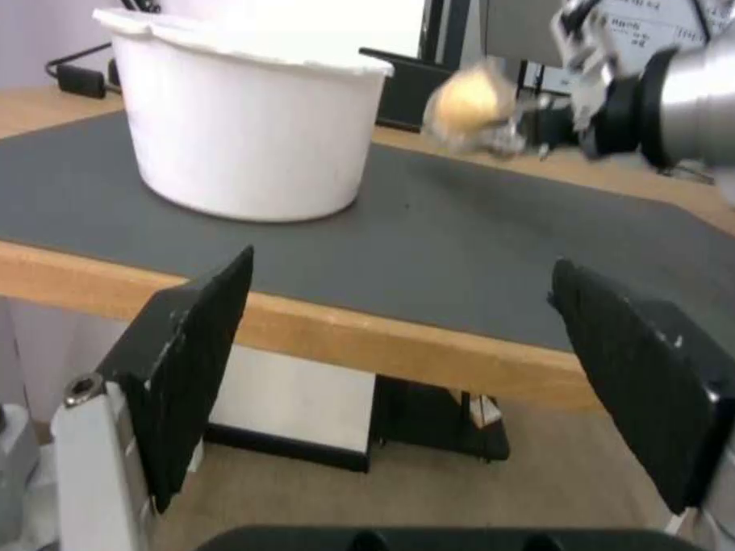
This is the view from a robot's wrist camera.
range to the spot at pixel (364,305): 9.3 inches
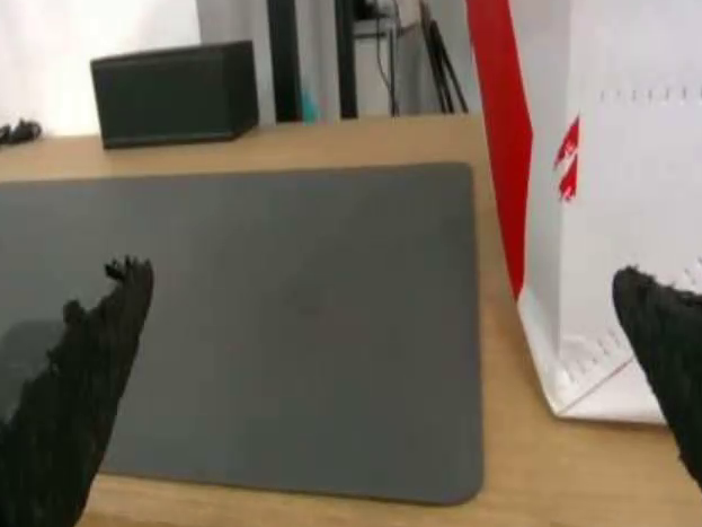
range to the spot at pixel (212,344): 11.7 inches
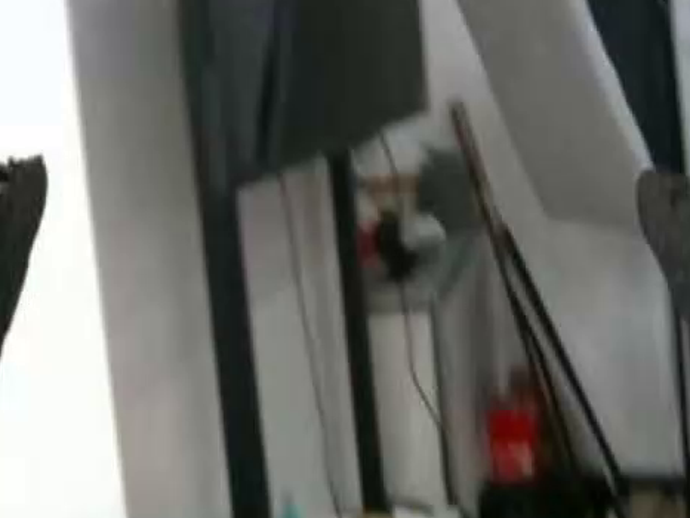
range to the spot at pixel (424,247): 87.7 inches
